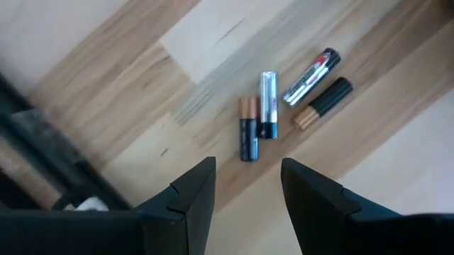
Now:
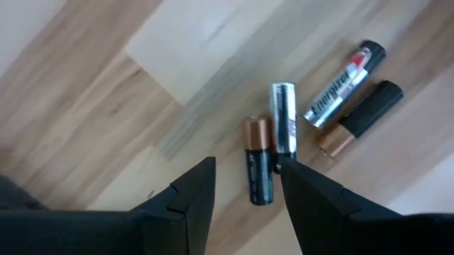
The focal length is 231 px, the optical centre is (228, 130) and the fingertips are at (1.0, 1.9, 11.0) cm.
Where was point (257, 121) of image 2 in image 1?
[249, 98]
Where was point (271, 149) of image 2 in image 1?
[258, 119]
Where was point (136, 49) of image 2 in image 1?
[169, 40]
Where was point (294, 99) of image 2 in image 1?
[276, 84]
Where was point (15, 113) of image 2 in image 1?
[74, 80]
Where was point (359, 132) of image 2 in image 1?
[322, 111]
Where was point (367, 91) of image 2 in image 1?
[329, 83]
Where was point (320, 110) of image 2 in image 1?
[294, 93]
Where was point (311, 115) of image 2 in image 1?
[288, 96]
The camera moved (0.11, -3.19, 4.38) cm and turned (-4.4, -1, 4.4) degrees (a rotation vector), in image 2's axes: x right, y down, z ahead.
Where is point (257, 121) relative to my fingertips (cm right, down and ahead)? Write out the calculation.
Match in image 1: (249, 98)
Lens distortion: small
Without the rotation = (249, 98) rotated by (4.4, 1, -4.4) degrees = (250, 78)
Disparity in y = 78 - 121 = -43 px
Pixels from centre = 78 - 130 = -52 px
Depth = (focal length * move down - pixels from centre * move ahead) / disparity = (231 * (-3.19) - (-52) * 4.38) / (-43) = (-736.89 - (-227.76)) / (-43) = -509.13 / (-43) = 11.8 cm
Right of the camera = (x - centre x) * depth / focal length = (257 - 228) * 11.8 / 231 = 1.5 cm
Down from the camera = (y - centre y) * depth / focal length = (121 - 130) * 11.8 / 231 = -0.5 cm
Offset = (right, down, depth) - fingertips = (1.5, -0.5, 11.8) - (1.0, 1.9, 11.0) = (0.5, -2.4, 0.8) cm
Would the fingertips close on that exact spot? no
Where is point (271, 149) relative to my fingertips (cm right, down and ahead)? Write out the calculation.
Match in image 1: (258, 119)
Lens distortion: small
Without the rotation = (258, 119) rotated by (4.4, 1, -4.4) degrees = (261, 99)
Disparity in y = 99 - 149 = -50 px
Pixels from centre = 99 - 130 = -31 px
Depth = (focal length * move down - pixels from centre * move ahead) / disparity = (231 * (-3.19) - (-31) * 4.38) / (-50) = (-736.89 - (-135.78)) / (-50) = -601.11 / (-50) = 12.0 cm
Right of the camera = (x - centre x) * depth / focal length = (271 - 228) * 12.0 / 231 = 2.2 cm
Down from the camera = (y - centre y) * depth / focal length = (149 - 130) * 12.0 / 231 = 1.0 cm
Offset = (right, down, depth) - fingertips = (2.2, 1.0, 12.0) - (1.0, 1.9, 11.0) = (1.2, -0.9, 1.0) cm
Would the fingertips close on that exact spot? maybe
